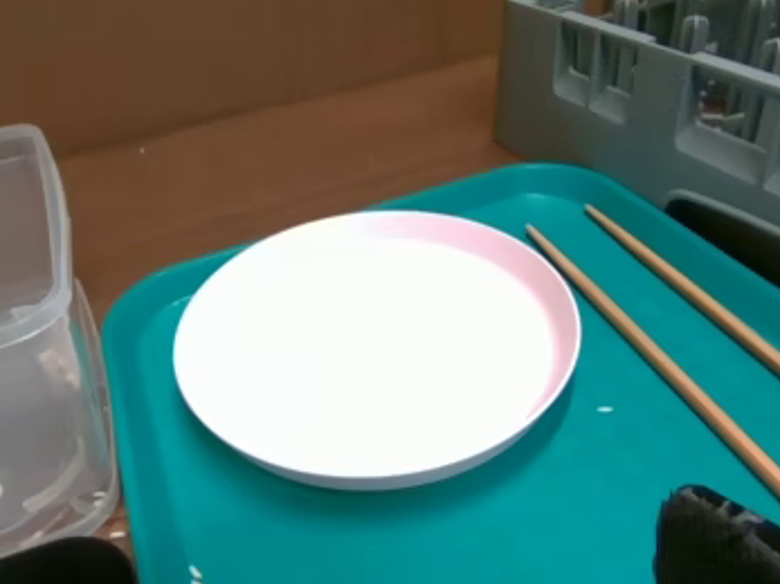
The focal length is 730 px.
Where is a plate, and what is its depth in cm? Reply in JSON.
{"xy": [378, 335], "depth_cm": 35.0}
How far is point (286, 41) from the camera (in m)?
0.601
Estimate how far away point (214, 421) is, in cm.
30.9
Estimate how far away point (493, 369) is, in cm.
32.3
